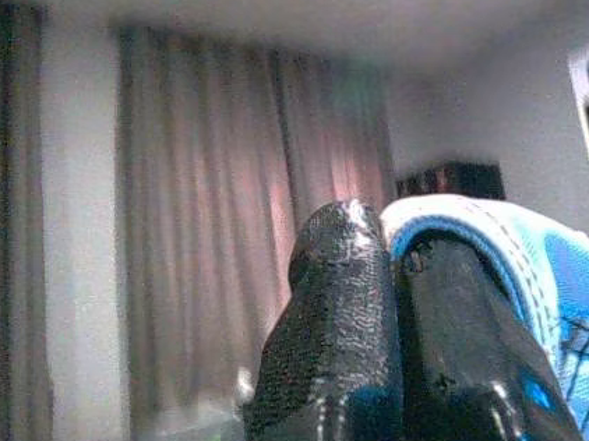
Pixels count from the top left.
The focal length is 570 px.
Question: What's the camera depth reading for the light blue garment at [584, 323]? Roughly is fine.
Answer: 11 cm

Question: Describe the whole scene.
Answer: Two black gripper fingers reach up into a room with pale walls and a pale ceiling. A light blue and white fabric item is beside and around the right finger. Long greyish-brown curtains hang behind, and a dark boxy object is in the background on the right.

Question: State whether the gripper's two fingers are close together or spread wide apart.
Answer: close together

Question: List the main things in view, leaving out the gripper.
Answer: curtains, blue and white fabric item, dark boxy object, walls, ceiling

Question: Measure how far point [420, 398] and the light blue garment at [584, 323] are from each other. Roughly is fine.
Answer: 6 cm

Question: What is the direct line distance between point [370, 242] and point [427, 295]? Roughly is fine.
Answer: 1 cm

